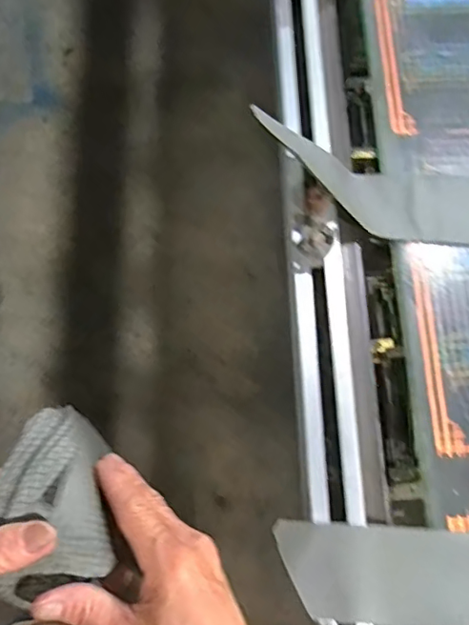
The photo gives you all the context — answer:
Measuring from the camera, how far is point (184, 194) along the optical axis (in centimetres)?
143.1

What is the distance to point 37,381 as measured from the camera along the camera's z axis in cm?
127.5

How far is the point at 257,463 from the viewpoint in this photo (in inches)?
46.84

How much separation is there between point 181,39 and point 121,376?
1.031 metres

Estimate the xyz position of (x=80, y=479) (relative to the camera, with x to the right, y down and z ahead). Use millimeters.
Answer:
(-91, 99, 306)

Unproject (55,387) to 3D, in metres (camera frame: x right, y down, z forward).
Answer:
(-0.430, 0.182, 1.273)

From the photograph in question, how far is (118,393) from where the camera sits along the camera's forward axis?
125.7 centimetres

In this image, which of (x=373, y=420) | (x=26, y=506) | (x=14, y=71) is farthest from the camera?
(x=14, y=71)

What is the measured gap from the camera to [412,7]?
2.417ft

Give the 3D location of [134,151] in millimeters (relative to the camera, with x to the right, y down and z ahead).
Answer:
(-261, -415, 1457)

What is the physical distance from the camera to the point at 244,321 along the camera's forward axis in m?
1.280

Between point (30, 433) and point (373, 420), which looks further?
point (373, 420)

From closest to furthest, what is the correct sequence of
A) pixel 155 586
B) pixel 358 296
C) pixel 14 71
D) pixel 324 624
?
pixel 155 586 → pixel 324 624 → pixel 358 296 → pixel 14 71

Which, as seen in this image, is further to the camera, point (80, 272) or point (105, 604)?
point (80, 272)

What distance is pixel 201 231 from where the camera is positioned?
1389 mm

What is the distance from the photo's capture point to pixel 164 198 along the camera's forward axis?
1.422 meters

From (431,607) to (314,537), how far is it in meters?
0.128

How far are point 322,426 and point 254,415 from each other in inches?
28.72

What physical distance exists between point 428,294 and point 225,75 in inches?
51.83

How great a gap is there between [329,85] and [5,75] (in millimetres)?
1147

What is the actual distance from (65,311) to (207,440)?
48.3 cm

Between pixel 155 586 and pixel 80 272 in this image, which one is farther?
pixel 80 272

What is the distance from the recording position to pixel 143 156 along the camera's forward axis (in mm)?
1456
